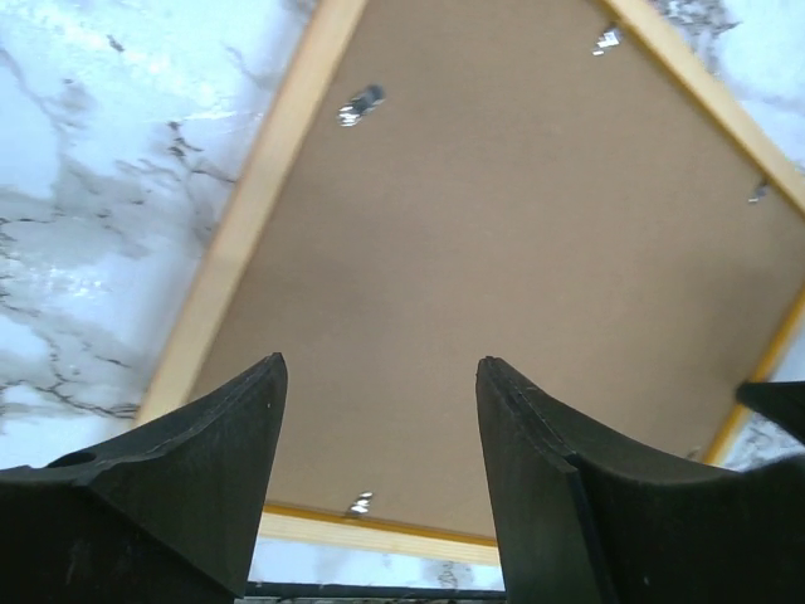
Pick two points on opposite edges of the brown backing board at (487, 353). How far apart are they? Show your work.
True span ≈ 31.8 cm
Edge pixels: (410, 524), (629, 44)
Span in pixels = √((629 − 410)² + (524 − 44)²) = 528 px
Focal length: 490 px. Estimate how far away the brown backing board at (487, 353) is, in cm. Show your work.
Distance from the camera = focal length × true span ÷ span in pixels = 490 × 31.8 ÷ 528 = 29.5 cm
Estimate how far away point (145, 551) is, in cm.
6.8
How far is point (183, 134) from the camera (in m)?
0.20
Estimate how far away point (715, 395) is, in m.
0.41
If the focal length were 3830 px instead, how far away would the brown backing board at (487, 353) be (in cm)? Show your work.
Distance from the camera = focal length × true span ÷ span in pixels = 3830 × 31.8 ÷ 528 = 230.7 cm
